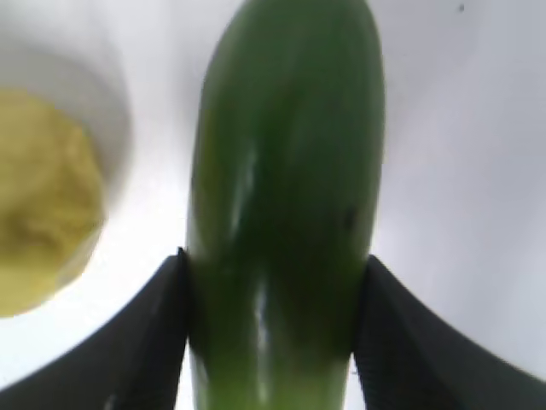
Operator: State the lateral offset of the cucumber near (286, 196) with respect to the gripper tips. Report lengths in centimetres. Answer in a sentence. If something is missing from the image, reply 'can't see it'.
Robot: The left-right offset of the cucumber near (286, 196) with respect to the end effector is 0.3 centimetres to the right.
